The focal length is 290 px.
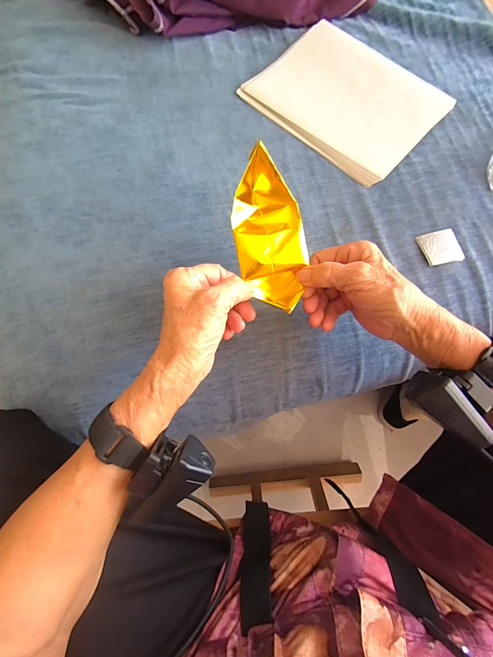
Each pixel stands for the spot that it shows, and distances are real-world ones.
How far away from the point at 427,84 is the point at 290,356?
1.513 feet

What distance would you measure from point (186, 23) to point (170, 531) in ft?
2.318

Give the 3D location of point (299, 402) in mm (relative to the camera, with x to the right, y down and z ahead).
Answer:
(63, 88, 346)

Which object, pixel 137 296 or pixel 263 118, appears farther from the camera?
pixel 263 118

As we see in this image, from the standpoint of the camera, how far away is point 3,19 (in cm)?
47.6

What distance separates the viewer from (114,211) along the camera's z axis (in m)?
0.384

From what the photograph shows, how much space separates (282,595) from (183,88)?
641 millimetres

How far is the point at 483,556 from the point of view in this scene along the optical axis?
0.915 feet

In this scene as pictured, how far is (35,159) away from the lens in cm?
40.0

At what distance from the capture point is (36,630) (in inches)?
7.42

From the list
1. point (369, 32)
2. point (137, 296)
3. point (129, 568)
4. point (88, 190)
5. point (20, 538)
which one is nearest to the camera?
point (20, 538)

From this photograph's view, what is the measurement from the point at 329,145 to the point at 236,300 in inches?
12.00

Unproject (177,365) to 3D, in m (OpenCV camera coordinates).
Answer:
(-0.054, 0.029, 0.227)

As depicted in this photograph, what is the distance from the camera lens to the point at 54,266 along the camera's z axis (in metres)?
0.357

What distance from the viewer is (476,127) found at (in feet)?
1.354

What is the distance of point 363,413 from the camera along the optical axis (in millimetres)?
697

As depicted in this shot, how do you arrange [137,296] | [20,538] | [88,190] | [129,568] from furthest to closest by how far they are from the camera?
[88,190] → [137,296] → [129,568] → [20,538]

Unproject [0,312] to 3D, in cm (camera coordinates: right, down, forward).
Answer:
(-29.9, -2.0, 35.3)

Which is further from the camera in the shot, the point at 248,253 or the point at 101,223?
the point at 101,223

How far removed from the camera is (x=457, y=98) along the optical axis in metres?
0.429

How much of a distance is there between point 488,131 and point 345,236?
27.2 centimetres

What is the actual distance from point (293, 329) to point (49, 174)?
1.273 ft

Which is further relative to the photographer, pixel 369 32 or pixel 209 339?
pixel 369 32
